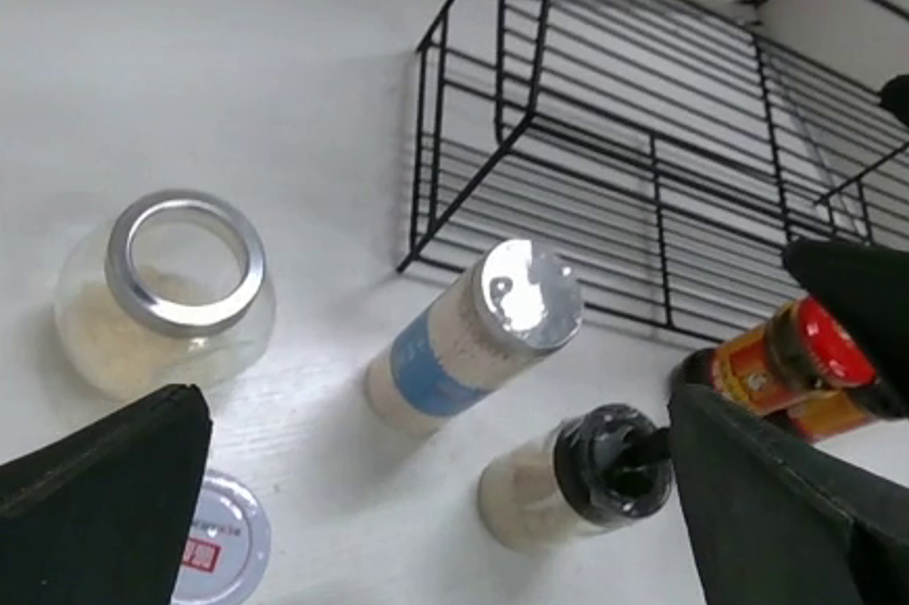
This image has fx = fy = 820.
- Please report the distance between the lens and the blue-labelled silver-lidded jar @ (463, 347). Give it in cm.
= 39.8
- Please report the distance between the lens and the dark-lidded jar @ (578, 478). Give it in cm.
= 41.5
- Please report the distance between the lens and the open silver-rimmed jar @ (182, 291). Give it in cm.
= 36.4
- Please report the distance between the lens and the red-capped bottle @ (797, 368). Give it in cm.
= 51.0
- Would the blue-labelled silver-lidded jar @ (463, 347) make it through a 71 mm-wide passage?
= Yes
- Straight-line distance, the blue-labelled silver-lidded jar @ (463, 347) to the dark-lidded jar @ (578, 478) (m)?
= 0.091
